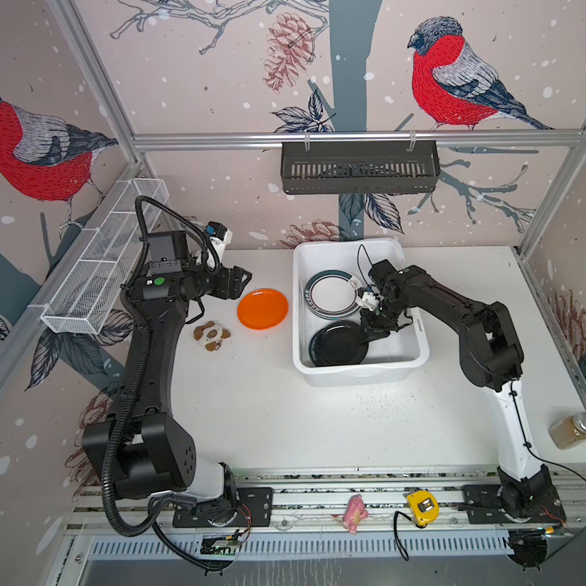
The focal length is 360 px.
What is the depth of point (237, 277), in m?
0.724
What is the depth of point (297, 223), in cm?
119.4
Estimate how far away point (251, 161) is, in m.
1.019
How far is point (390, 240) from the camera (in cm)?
106.8
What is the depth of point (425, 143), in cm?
92.2
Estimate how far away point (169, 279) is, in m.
0.554
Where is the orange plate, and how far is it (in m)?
(264, 310), 1.057 m
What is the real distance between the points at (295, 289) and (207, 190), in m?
0.439
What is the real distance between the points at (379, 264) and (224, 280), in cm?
37.0
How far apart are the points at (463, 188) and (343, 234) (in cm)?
41.3
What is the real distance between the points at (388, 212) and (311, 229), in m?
0.267
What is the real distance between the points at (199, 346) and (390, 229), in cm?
71.5
